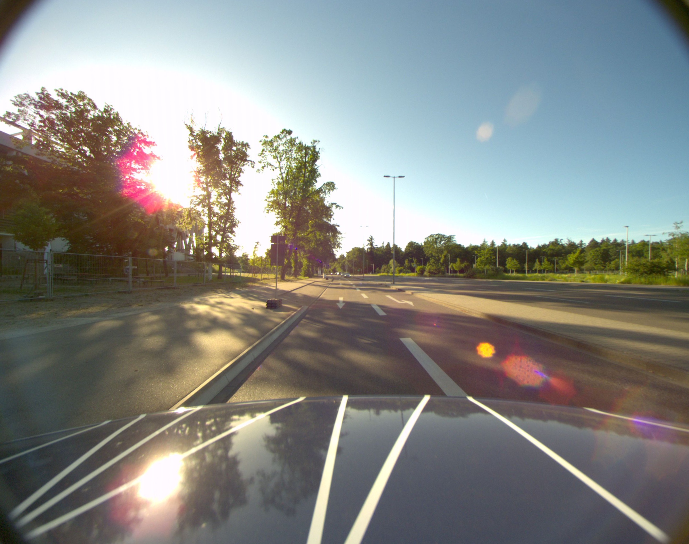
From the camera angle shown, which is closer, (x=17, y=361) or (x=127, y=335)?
(x=17, y=361)

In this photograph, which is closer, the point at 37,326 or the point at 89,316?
the point at 37,326

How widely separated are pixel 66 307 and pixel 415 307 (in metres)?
13.6

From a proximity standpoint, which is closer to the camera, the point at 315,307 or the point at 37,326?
the point at 37,326

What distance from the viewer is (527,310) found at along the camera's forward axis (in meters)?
8.55

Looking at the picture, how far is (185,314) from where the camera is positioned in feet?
28.6

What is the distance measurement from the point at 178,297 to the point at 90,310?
13.3 feet

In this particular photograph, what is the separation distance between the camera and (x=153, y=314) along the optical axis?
340 inches

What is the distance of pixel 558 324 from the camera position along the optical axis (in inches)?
251

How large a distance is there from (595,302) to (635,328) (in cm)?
630

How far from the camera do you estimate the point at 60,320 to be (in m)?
7.22

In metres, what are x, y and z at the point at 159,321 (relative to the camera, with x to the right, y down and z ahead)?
(-5.77, 1.43, 7.47)

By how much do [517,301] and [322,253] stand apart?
50.6 m

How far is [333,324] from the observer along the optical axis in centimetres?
788

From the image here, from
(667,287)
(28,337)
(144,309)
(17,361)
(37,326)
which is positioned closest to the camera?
(17,361)

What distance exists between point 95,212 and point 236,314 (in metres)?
24.0

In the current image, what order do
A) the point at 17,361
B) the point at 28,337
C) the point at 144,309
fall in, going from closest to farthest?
the point at 17,361, the point at 28,337, the point at 144,309

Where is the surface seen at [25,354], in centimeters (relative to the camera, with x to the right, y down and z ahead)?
(-582, 145, 440)

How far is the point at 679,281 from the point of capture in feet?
60.3

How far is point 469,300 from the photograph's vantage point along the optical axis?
38.6 feet

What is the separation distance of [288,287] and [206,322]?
14.9 meters

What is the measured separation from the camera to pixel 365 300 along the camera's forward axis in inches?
552

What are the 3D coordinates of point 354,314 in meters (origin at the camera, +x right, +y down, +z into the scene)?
(0.36, 1.58, 9.53)
